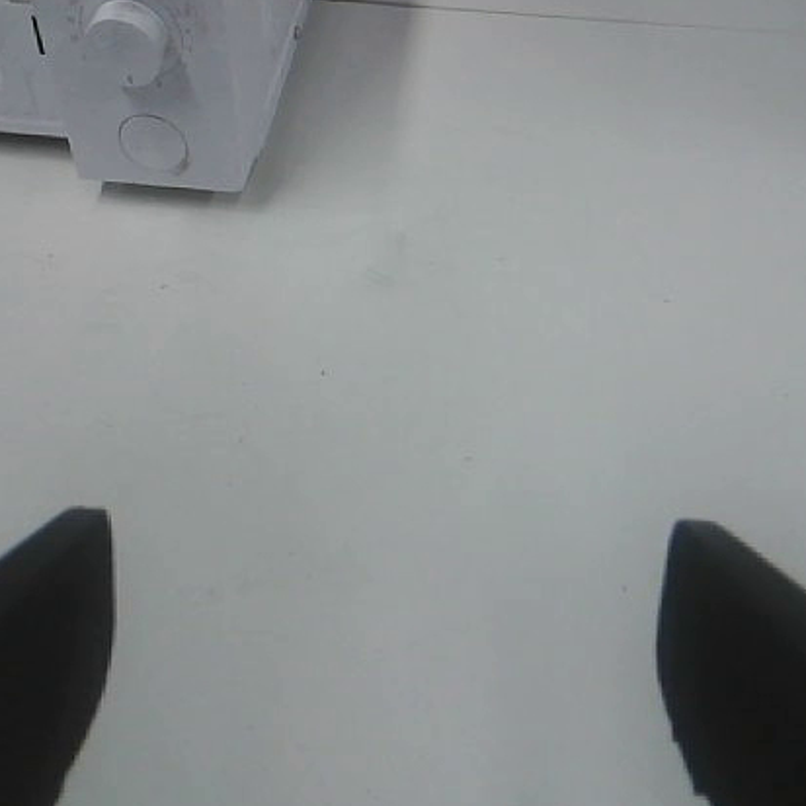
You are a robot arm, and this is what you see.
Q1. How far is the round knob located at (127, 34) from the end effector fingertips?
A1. 15.3 in

